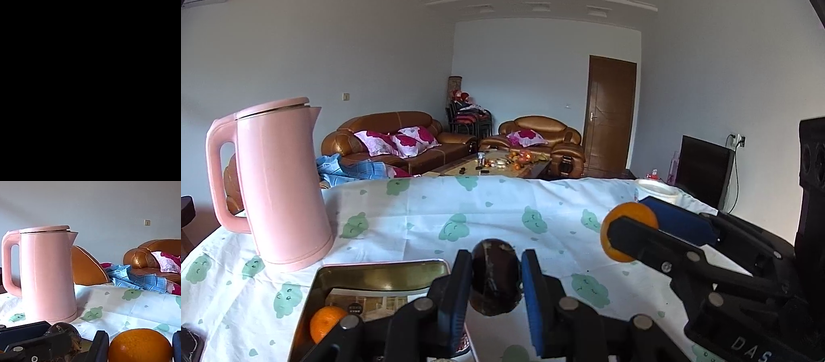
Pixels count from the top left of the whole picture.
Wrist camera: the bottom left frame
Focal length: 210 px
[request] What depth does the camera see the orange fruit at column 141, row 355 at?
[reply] 0.1 m
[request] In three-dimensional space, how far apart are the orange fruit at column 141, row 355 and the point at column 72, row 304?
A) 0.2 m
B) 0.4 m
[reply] B) 0.4 m
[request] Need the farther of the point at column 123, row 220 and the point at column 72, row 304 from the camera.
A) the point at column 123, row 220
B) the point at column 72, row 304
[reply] A) the point at column 123, row 220
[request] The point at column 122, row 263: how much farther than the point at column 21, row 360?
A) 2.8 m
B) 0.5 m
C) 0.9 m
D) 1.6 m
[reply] A) 2.8 m
